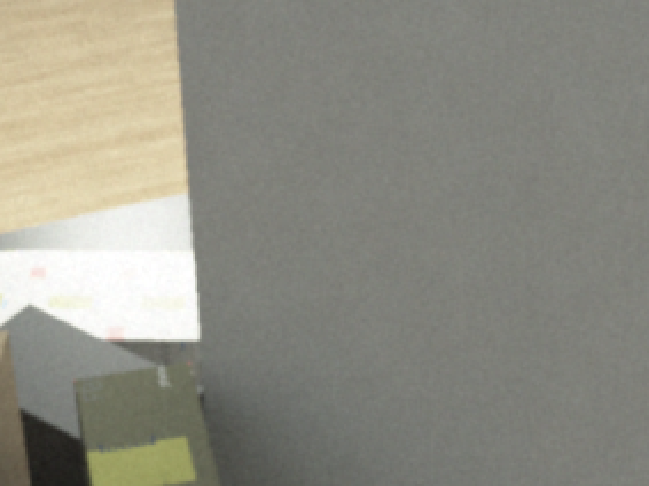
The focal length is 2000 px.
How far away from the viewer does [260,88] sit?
92.3 centimetres

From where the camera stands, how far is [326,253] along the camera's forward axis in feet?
3.166

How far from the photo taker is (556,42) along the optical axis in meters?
0.844

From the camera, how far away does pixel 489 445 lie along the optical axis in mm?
995

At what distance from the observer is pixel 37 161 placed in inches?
103.93

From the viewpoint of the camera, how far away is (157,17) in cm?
293.6
